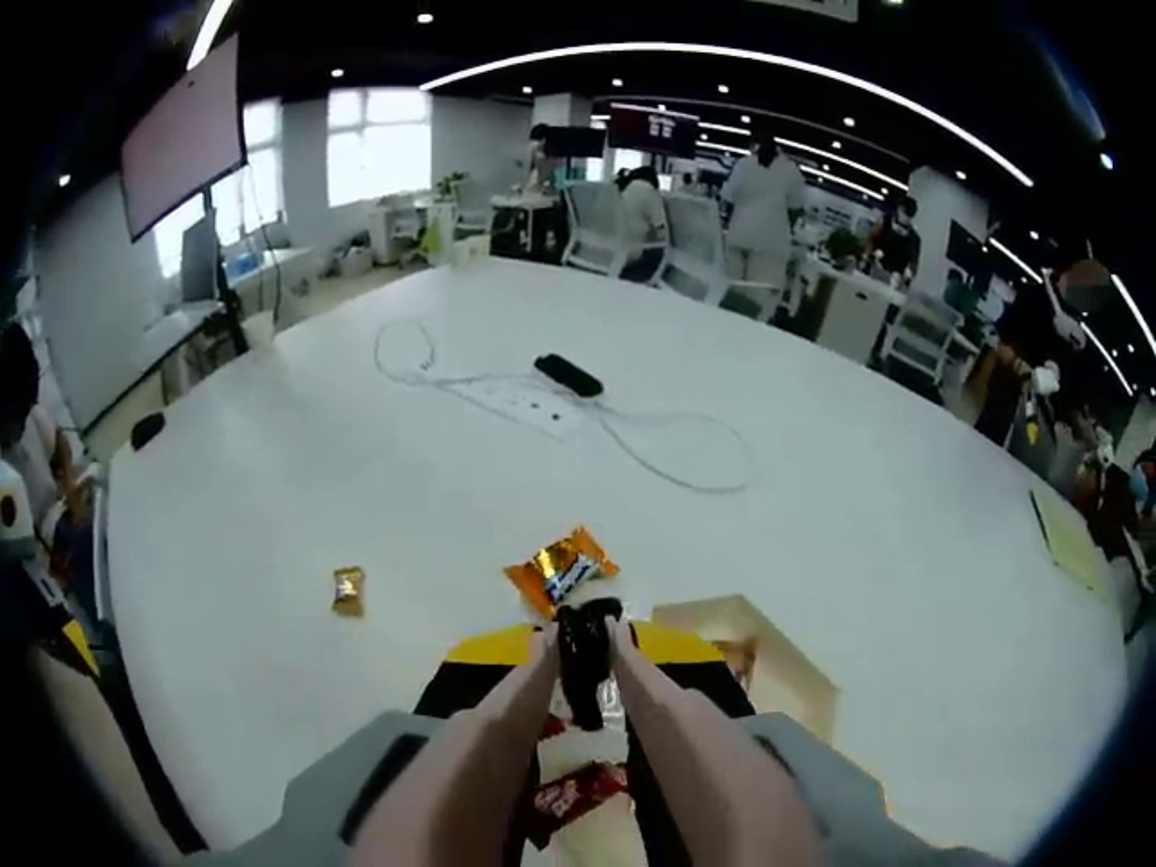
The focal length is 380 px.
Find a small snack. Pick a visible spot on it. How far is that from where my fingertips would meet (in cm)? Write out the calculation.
Where the fingertips would meet: at (615, 604), depth ≈ 12.8 cm
Small snack: at (571, 560), depth ≈ 14.7 cm
Forward = object depth − fingertip depth = 14.7 − 12.8 = 1.9 cm
Right of the fingertips ≈ -1.6 cm
Down from the fingertips ≈ -1.1 cm
Straight-line distance = √(forward² + right² + down²) = √(1.9² + (-1.6)² + (-1.1)²) = 2.7 cm
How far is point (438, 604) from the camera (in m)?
0.26
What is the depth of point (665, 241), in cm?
169.2
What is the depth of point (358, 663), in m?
0.21
